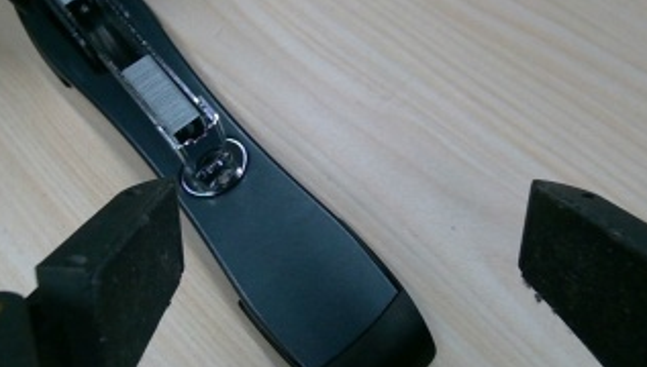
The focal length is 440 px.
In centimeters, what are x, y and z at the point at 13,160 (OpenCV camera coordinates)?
(-13.6, -1.0, 18.9)

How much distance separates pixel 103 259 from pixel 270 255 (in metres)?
0.099

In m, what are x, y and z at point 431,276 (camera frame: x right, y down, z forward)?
(0.043, 0.037, 0.177)

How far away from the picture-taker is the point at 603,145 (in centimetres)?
20.0

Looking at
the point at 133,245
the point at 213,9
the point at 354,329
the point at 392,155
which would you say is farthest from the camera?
the point at 213,9

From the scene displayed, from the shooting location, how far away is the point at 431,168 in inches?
7.61

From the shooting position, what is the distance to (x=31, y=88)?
0.202 meters

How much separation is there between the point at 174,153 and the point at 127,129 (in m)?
0.024

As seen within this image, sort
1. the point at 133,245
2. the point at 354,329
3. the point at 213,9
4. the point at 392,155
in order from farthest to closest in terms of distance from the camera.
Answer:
the point at 213,9 → the point at 392,155 → the point at 354,329 → the point at 133,245

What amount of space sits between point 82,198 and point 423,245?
14.3cm

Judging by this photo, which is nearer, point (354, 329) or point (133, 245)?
point (133, 245)

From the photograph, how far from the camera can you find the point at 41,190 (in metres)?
0.184

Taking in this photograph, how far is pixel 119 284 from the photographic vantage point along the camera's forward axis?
0.227 ft

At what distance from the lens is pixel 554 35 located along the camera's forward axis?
0.220 metres

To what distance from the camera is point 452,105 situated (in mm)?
205

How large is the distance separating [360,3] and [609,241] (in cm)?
18.3

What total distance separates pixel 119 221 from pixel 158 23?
15.5 cm

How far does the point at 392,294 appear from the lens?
0.516 feet

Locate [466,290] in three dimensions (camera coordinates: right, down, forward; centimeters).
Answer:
(5.6, 4.2, 17.5)

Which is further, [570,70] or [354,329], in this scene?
[570,70]

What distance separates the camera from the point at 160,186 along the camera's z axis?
0.090 meters

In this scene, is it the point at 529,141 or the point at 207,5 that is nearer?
the point at 529,141

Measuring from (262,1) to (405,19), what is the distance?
0.073 meters
